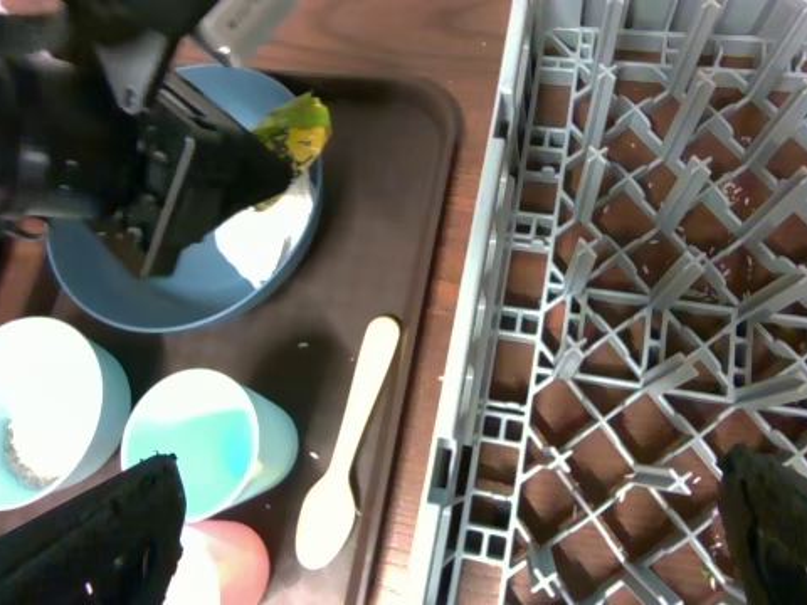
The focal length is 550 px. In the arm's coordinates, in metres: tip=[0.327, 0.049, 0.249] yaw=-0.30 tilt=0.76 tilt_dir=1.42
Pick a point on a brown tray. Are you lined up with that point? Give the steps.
Brown tray: pixel (286, 347)
Spot straight below the gripper: (498, 485)
Offset right in the image ~ -0.145 m
Offset up in the image ~ 0.089 m
Image right, in the arm's axes = (cos(yaw), sin(yaw)) = (cos(-0.30), sin(-0.30)) = (0.955, -0.296)
Image up, in the arm's axes = (-sin(yaw), cos(yaw)) = (0.296, 0.955)
Move = offset right * image right + offset up * image up = -0.145 * (0.955, -0.296) + 0.089 * (0.296, 0.955) = (-0.112, 0.128) m
Target = tip + move = (0.327, 0.049) + (-0.112, 0.128) = (0.215, 0.177) m
Length of the move = sqrt((-0.112)**2 + 0.128**2) = 0.170 m
Lined up (within 0.02 m)? 0.170 >= 0.02, so no
